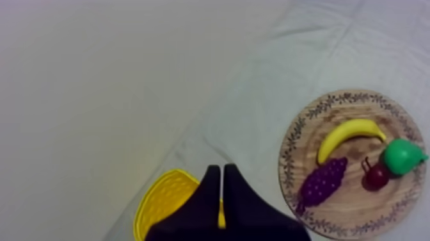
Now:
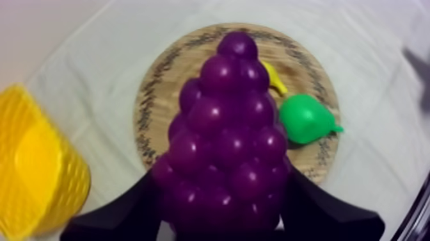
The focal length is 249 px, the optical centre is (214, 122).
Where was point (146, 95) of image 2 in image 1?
[286, 160]
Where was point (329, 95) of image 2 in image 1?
[415, 132]
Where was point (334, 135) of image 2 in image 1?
[423, 162]
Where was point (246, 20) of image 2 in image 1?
[347, 86]
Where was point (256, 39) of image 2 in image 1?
[357, 101]
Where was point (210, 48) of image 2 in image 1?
[326, 115]
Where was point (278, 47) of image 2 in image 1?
[373, 103]
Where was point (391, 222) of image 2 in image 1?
out of view
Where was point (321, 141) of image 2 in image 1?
[414, 169]
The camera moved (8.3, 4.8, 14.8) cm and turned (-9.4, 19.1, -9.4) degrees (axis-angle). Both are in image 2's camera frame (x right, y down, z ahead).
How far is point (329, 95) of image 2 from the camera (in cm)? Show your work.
Match in image 1: (415, 132)
Lens distortion: too large to triangulate
Depth ~ 37.7 cm
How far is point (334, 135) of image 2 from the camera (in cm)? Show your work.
Match in image 1: (423, 162)
Lens distortion: too large to triangulate
Depth ~ 35.4 cm
